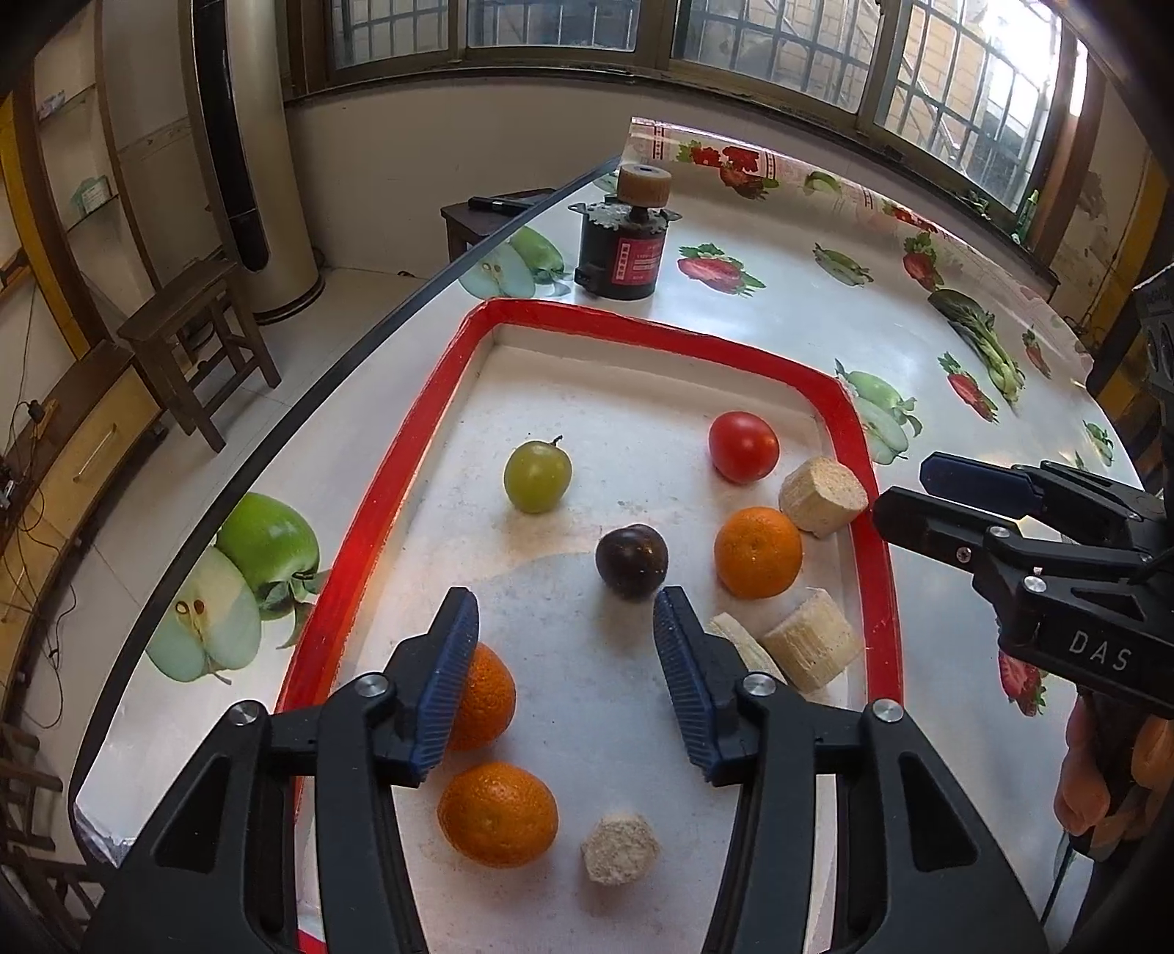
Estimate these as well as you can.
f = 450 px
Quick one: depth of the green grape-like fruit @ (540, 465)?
6.8 inches
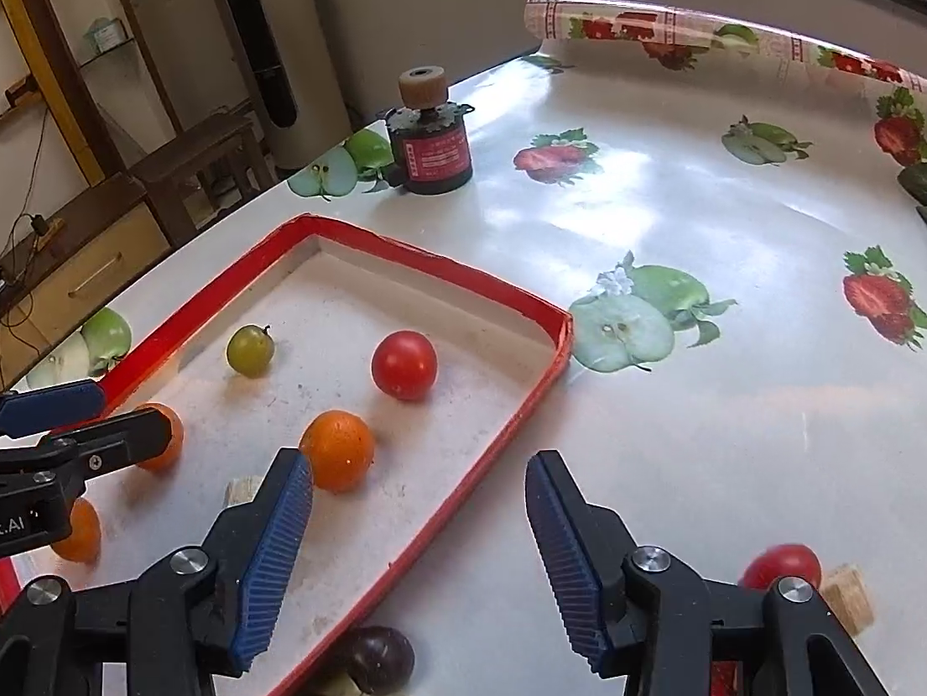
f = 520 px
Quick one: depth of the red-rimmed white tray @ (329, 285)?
12.8 inches
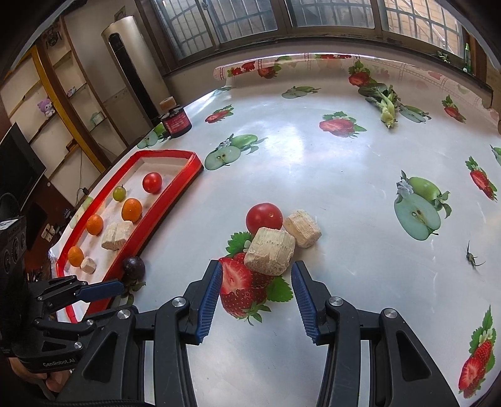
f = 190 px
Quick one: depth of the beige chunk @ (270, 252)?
5.3 inches
